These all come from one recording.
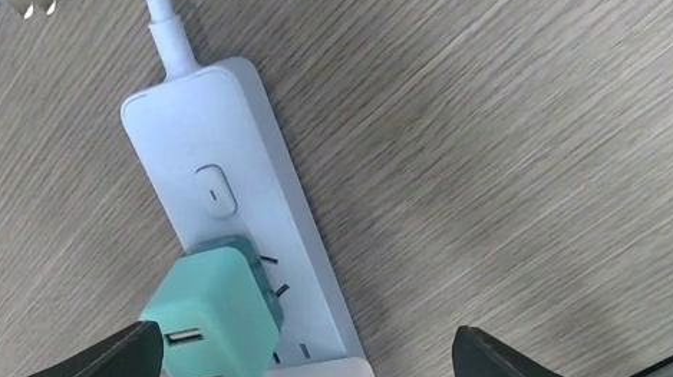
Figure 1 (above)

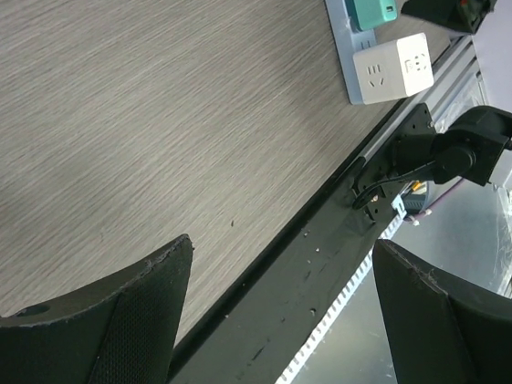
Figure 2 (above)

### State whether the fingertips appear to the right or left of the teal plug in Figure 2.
left

